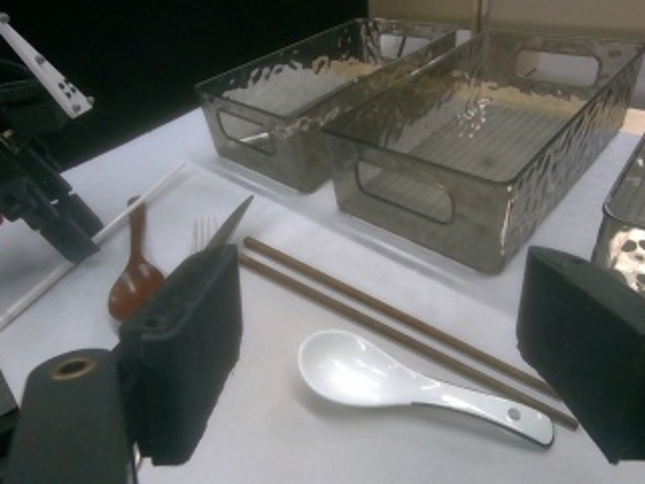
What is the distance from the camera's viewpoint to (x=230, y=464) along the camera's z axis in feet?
0.750

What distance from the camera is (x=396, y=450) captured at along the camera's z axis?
0.220 metres

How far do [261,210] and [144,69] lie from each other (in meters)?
1.060

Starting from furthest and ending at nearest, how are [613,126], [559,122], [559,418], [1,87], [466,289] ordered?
[559,122]
[613,126]
[1,87]
[466,289]
[559,418]

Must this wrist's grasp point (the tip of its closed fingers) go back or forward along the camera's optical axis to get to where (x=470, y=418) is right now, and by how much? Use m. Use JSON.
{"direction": "forward", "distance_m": 0.113}

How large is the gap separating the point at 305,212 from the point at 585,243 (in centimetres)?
22.0

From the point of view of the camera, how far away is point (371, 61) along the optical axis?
23.18 inches

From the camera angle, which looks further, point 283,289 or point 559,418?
point 283,289

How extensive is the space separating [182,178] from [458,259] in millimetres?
301

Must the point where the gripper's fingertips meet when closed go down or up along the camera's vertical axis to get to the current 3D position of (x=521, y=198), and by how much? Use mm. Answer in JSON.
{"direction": "up", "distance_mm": 36}

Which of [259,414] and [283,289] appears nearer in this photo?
[259,414]

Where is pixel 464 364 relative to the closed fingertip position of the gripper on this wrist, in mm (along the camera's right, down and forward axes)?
(68, 61, 135)

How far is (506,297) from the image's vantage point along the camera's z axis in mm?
280

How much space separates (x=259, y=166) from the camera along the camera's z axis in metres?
0.437

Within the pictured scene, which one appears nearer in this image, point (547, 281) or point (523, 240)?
point (547, 281)

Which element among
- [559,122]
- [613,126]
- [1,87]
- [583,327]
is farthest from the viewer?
[559,122]

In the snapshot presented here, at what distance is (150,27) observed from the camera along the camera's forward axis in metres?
1.206

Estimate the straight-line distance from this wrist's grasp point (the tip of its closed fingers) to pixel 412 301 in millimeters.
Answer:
187

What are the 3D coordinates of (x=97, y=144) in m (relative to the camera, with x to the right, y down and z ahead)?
(-0.633, -0.276, 1.254)

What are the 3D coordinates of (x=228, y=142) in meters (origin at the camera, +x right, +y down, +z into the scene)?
(-0.096, -0.102, 0.454)

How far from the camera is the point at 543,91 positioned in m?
0.445

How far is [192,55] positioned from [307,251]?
1193 millimetres

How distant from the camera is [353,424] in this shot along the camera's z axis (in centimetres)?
23.4

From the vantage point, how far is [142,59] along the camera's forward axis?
123.1 cm

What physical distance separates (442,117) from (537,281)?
1.271 feet

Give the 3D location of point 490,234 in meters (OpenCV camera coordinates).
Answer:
(0.107, -0.004, 0.274)

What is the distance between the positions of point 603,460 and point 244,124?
36.4 centimetres
